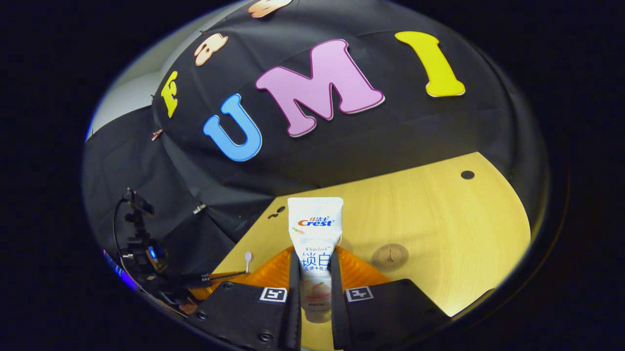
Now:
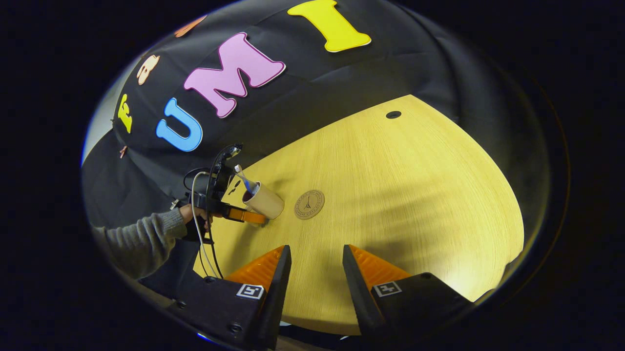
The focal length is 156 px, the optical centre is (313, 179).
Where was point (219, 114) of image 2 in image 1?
[291, 131]
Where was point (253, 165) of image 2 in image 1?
[301, 193]
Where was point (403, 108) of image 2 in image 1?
[475, 168]
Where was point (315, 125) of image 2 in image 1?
[388, 168]
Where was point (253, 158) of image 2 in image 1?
[303, 186]
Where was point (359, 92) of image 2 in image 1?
[439, 144]
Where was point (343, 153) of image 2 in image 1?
[425, 209]
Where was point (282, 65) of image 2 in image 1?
[381, 96]
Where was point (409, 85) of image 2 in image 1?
[479, 141]
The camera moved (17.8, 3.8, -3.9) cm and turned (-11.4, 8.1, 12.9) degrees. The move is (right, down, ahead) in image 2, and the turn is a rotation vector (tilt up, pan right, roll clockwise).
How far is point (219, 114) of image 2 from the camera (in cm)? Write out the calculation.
In image 1: (291, 131)
Lens distortion: too large to triangulate
Depth ≈ 52.3 cm
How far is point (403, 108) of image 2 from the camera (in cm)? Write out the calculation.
In image 1: (475, 168)
Lens distortion: too large to triangulate
Depth ≈ 39.4 cm
